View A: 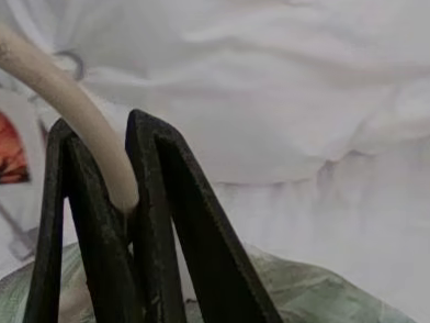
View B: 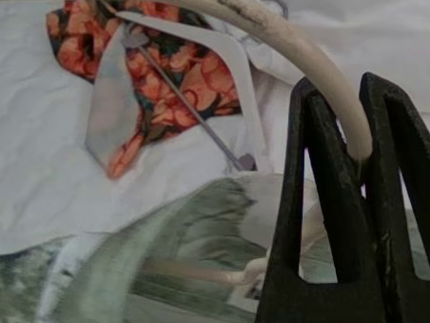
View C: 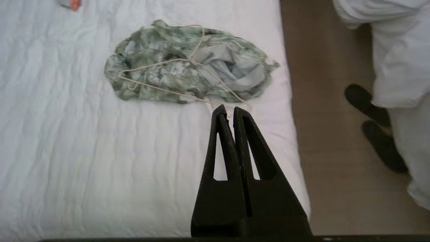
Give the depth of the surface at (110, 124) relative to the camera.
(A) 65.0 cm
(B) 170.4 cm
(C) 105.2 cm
A

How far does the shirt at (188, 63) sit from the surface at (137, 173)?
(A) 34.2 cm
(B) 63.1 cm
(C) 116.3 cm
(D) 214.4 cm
A

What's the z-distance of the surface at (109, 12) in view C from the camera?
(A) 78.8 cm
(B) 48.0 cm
A

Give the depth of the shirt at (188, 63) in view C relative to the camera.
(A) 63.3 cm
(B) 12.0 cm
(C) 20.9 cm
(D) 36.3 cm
A

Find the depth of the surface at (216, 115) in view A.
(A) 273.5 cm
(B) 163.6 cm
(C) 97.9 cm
C

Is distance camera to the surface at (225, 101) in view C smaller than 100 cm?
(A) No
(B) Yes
B

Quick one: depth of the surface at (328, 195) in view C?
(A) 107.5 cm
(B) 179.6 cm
A

